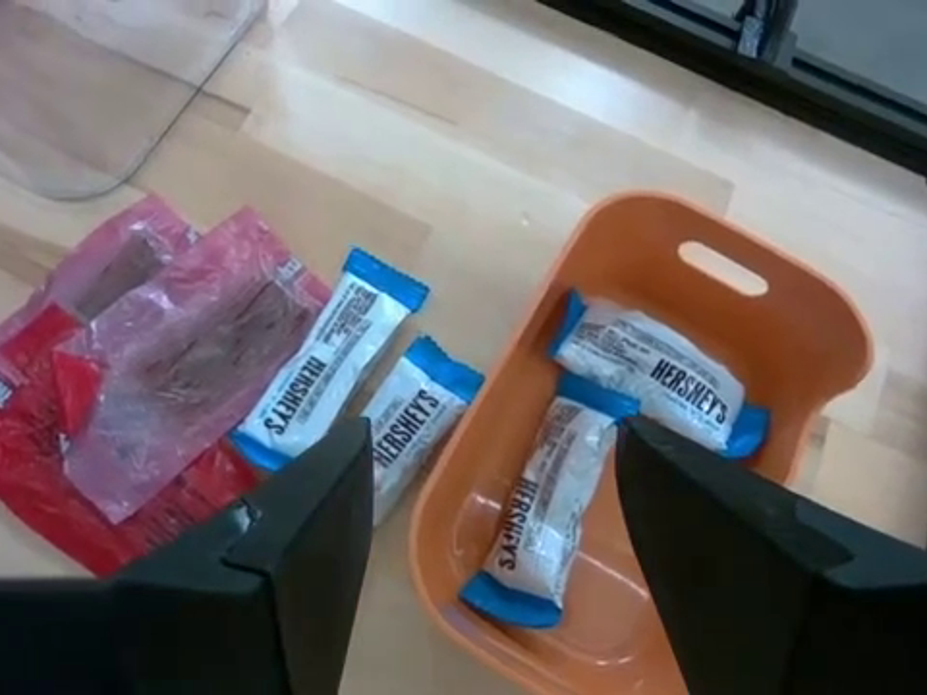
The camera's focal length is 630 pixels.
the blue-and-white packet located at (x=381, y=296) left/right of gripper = left
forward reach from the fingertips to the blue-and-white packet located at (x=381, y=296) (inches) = 5.3
